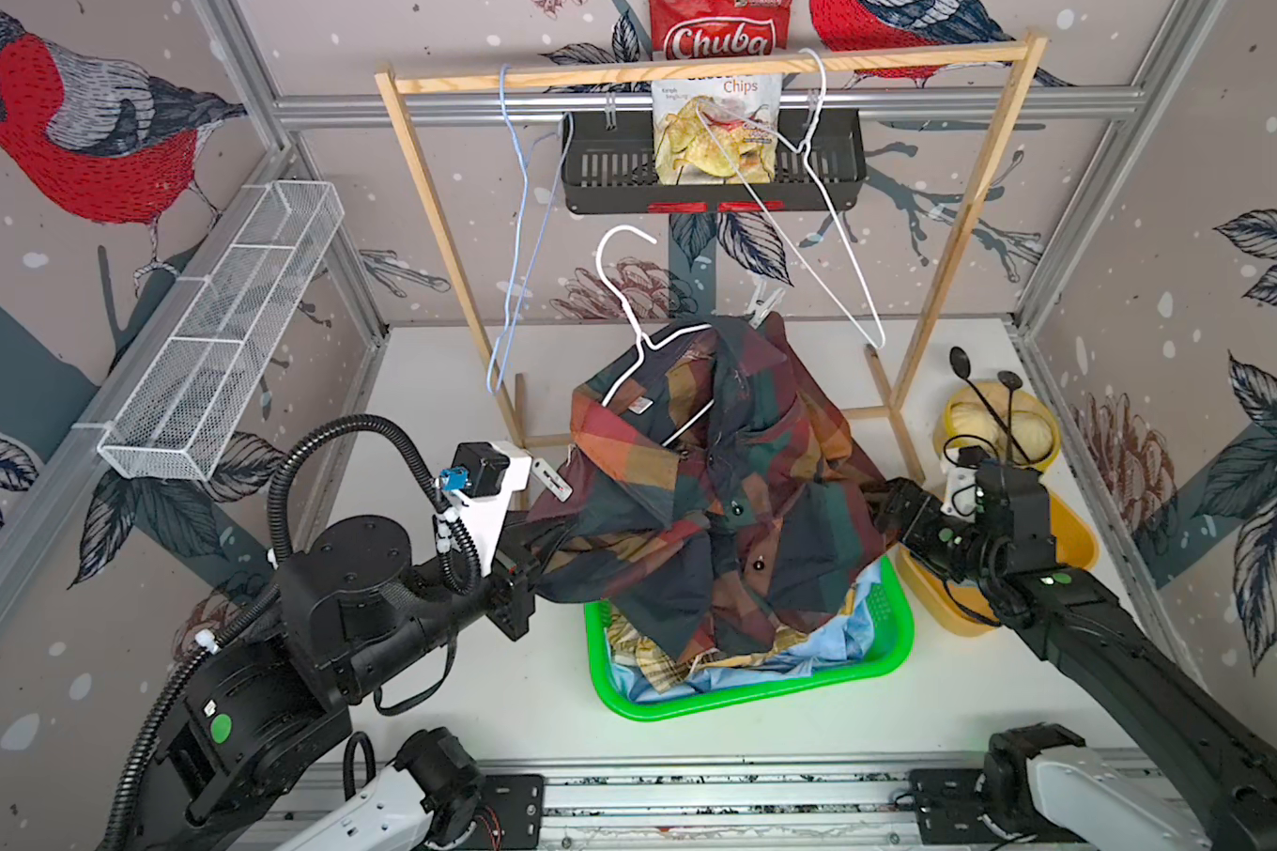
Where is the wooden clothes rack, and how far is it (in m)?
(503, 394), 0.963 m
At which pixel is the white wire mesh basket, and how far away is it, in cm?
(198, 362), 76.4 cm
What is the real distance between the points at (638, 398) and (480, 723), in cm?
47.8
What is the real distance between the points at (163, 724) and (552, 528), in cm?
27.0
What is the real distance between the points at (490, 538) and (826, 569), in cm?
40.9
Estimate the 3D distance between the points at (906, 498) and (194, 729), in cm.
66.3
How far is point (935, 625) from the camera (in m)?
0.880
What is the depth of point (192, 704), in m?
0.407
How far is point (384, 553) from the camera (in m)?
0.412
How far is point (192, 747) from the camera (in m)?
0.402
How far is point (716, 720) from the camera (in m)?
0.735
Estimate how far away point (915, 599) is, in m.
0.906
